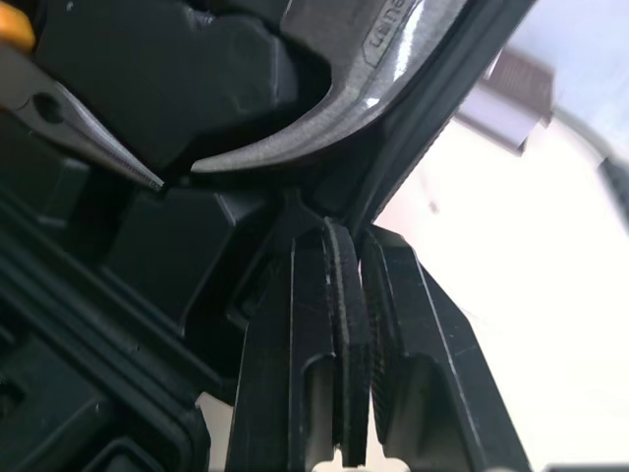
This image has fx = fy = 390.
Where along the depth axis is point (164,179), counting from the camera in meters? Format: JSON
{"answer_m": 0.100}
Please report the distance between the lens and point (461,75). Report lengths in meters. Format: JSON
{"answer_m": 0.078}
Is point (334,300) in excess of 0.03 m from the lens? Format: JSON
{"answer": true}
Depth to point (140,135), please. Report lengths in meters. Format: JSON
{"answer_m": 0.098}
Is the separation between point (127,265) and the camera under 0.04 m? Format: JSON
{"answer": false}
